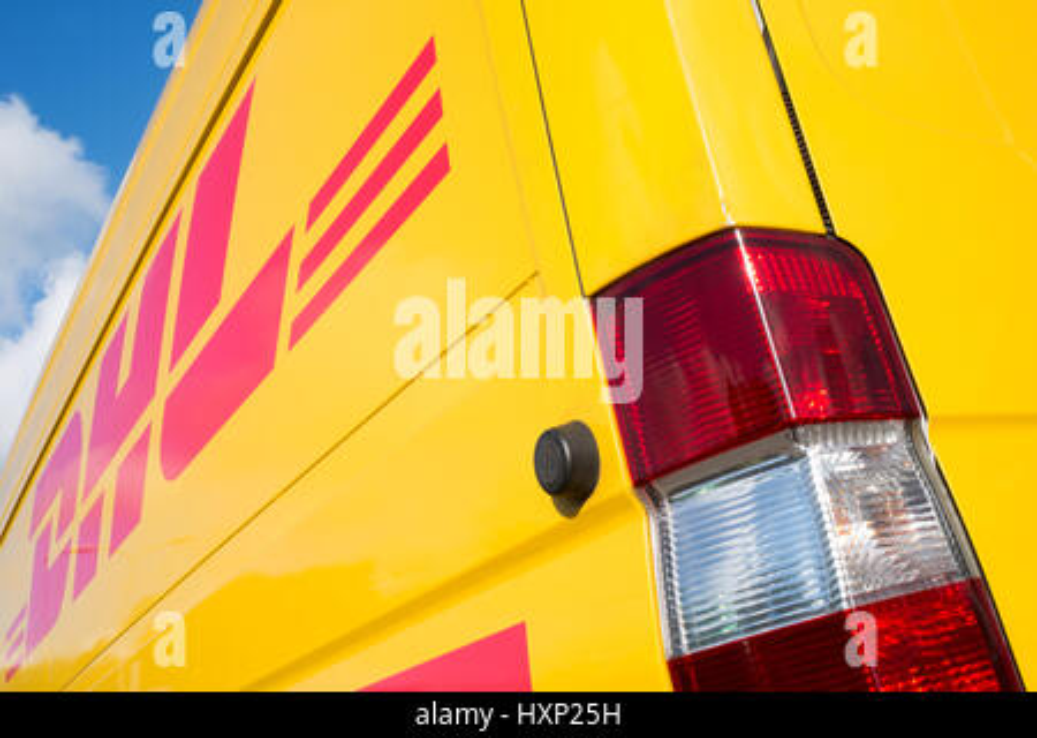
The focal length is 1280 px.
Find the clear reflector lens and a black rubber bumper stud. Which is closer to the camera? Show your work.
Clear reflector lens: pixel (821, 568), depth ≈ 81.0 cm
Black rubber bumper stud: pixel (568, 464), depth ≈ 89.6 cm
Comparison: 81.0 < 89.6
Closer to the camera: clear reflector lens
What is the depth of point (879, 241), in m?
0.912
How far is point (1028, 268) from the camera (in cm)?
93.8
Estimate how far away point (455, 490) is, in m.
1.032
